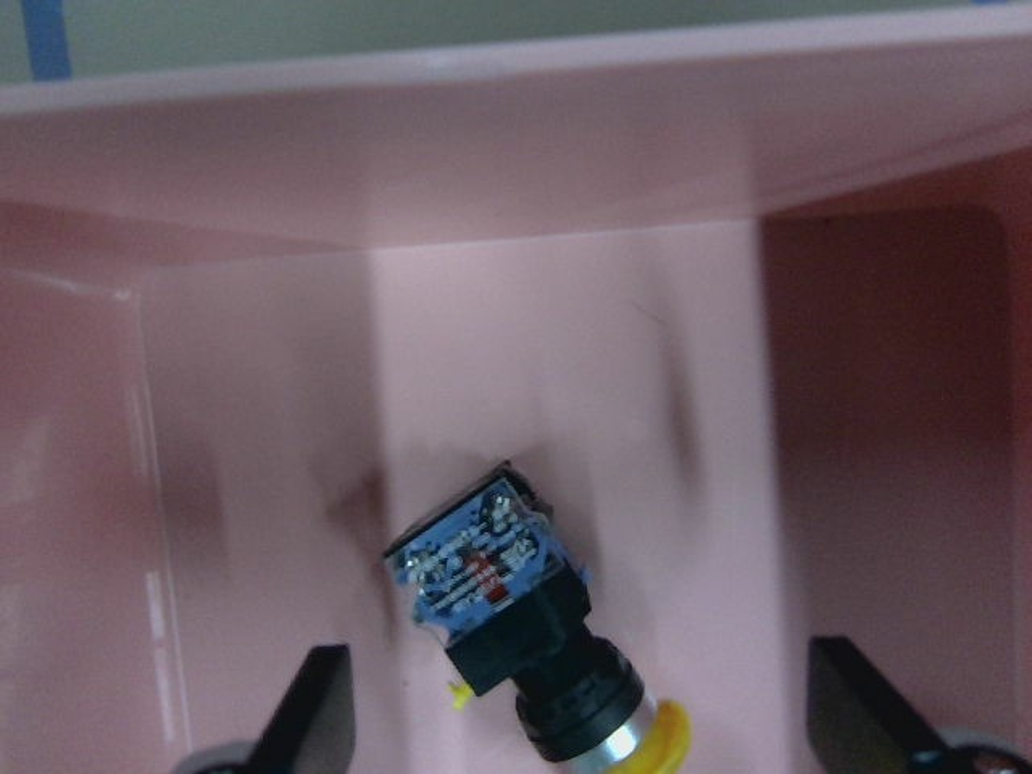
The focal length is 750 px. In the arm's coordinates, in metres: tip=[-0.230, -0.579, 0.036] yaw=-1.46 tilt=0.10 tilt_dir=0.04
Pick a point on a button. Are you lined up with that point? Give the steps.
Button: pixel (494, 573)
Where the gripper would land: (574, 653)
Gap right in the picture ≈ -0.017 m
Gap up in the picture ≈ 0.019 m
Picture right, in the arm's axes = (cos(yaw), sin(yaw)) = (cos(-1.46), sin(-1.46)) = (0.111, -0.994)
Picture up, in the arm's axes = (-sin(yaw), cos(yaw)) = (0.994, 0.111)
Move = gap right × picture right + gap up × picture up = -0.017 × (0.111, -0.994) + 0.019 × (0.994, 0.111) = (0.017, 0.019) m
Target = tip + move = (-0.230, -0.579) + (0.017, 0.019) = (-0.213, -0.560) m
Length of the move = √(0.017² + 0.019²) = 0.025 m
Lined up (within 0.02 m)? 0.025 ≥ 0.02, so no
